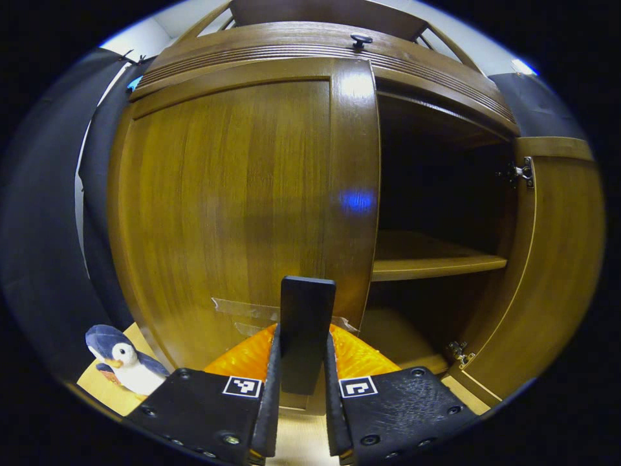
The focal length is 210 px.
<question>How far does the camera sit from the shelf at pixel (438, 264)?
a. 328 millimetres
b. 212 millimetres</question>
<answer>b. 212 millimetres</answer>
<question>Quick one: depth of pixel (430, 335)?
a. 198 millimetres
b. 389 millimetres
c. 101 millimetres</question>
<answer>b. 389 millimetres</answer>
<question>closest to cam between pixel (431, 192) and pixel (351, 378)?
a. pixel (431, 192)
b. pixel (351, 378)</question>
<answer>b. pixel (351, 378)</answer>
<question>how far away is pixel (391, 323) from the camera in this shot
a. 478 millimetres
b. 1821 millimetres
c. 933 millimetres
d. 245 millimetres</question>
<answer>a. 478 millimetres</answer>
